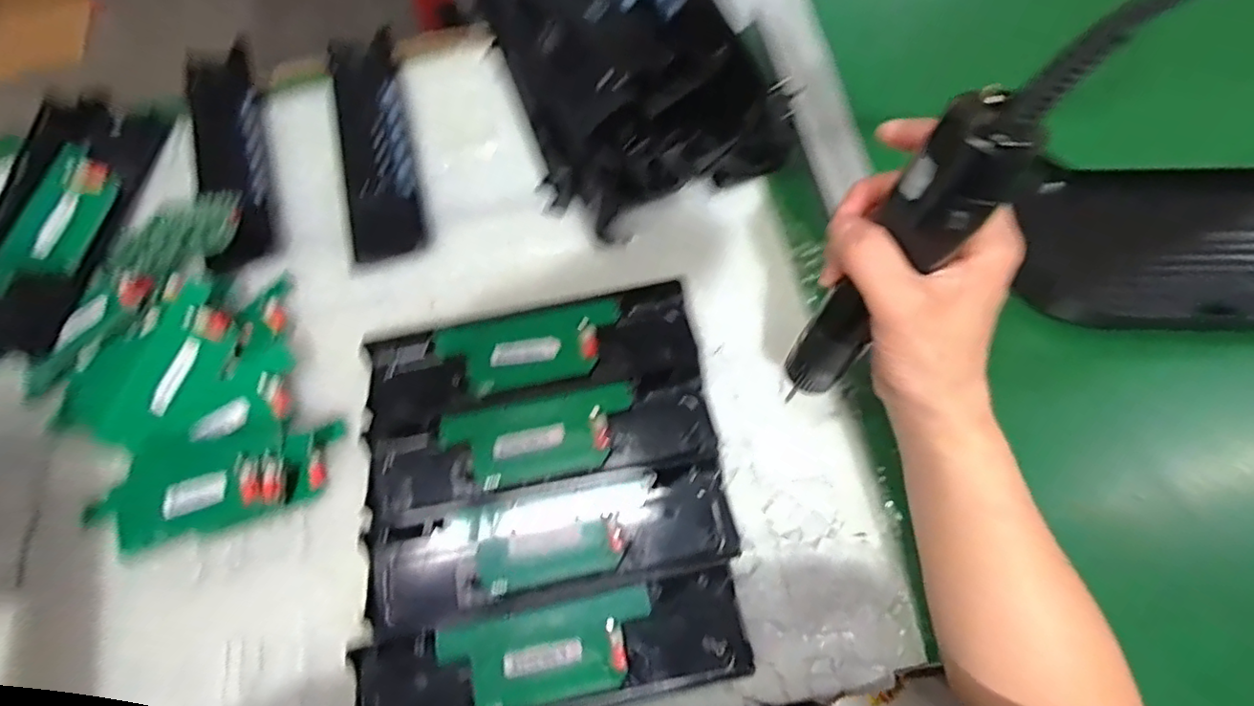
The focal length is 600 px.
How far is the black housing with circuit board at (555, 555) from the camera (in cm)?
40.2
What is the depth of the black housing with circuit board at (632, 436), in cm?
42.5
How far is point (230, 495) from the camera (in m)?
0.40
